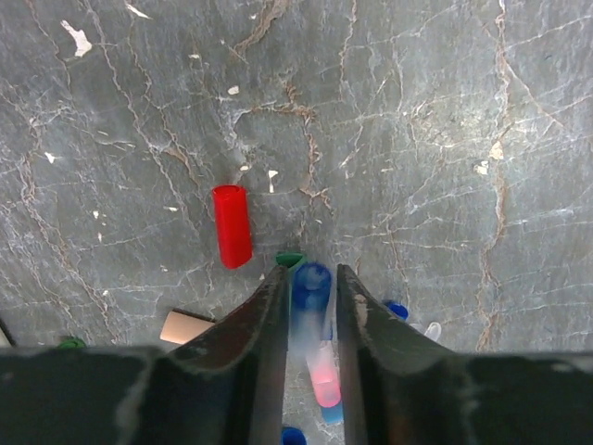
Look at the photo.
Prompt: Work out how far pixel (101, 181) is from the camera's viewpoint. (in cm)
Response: 15.7 centimetres

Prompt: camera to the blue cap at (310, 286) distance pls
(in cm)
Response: 15.8 centimetres

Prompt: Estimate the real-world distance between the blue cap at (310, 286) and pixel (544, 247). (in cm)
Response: 9.1 centimetres

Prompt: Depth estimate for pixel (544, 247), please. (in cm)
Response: 14.8 centimetres

